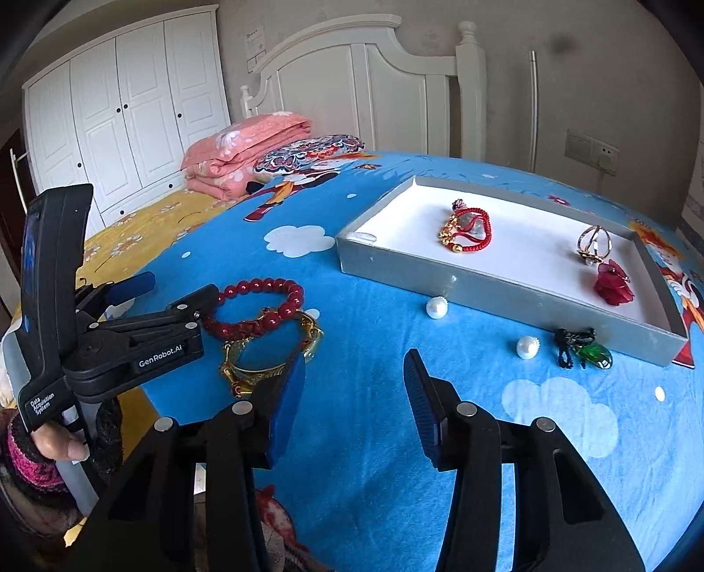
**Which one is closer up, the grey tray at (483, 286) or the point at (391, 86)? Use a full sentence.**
The grey tray at (483, 286) and the point at (391, 86) differ in depth, and the closer of them is the grey tray at (483, 286).

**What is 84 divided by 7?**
12

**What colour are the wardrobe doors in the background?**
White

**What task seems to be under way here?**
Someone seems to be using hand-held grippers to move jewellery into a shallow box.

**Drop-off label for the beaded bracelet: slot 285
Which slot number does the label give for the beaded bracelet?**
The label gives slot 285.

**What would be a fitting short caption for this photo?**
Sorting jewellery on a bed

